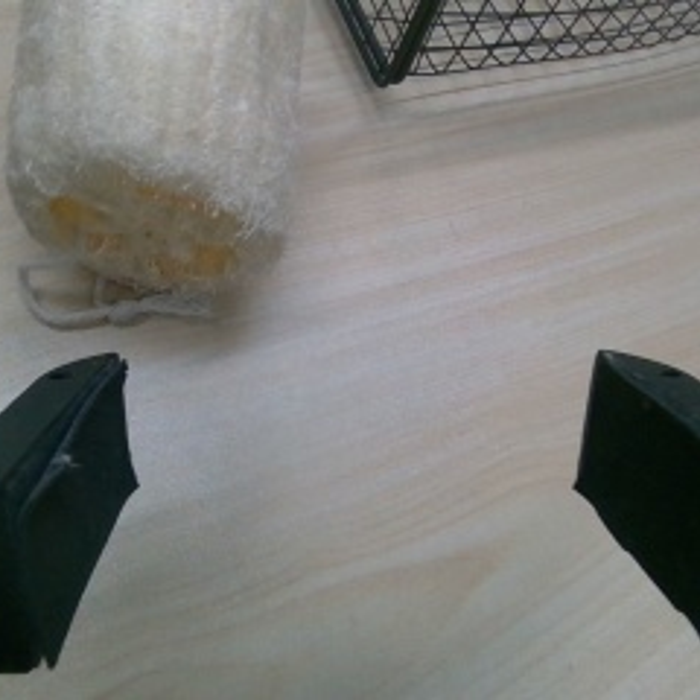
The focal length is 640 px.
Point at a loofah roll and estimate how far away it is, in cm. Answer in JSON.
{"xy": [150, 138], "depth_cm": 11.2}
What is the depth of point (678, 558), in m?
0.08
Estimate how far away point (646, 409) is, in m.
0.08
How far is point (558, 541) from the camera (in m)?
0.16
